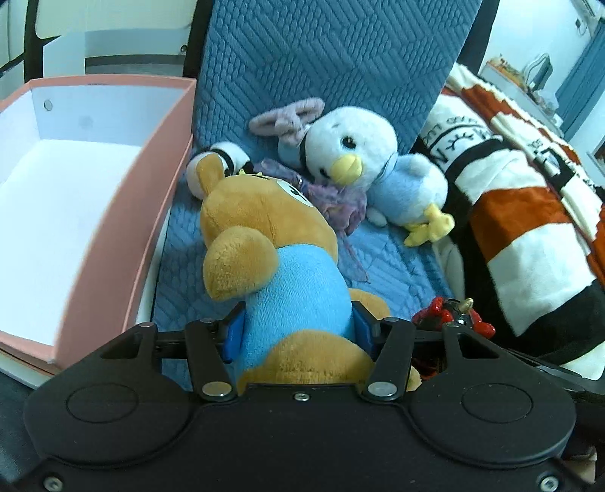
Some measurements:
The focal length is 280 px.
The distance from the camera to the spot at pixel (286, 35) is 30.7 cm.
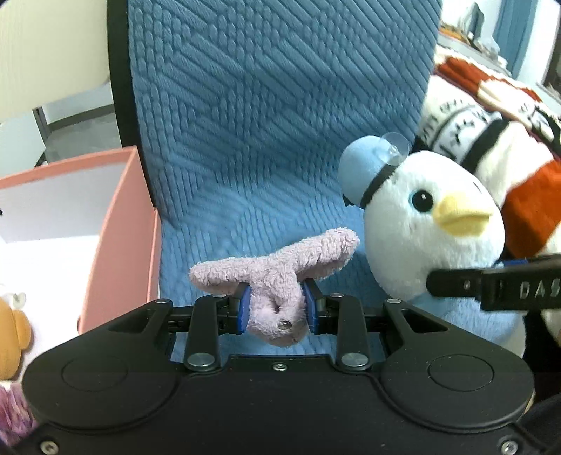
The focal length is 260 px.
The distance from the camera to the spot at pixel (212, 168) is 30.7 cm.
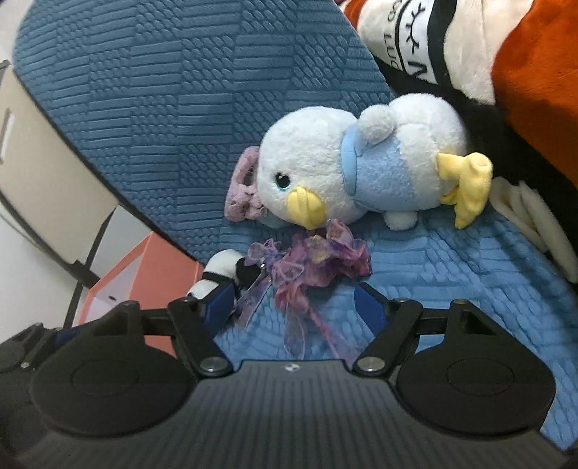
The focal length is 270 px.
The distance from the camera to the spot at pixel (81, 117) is 22.4 cm.
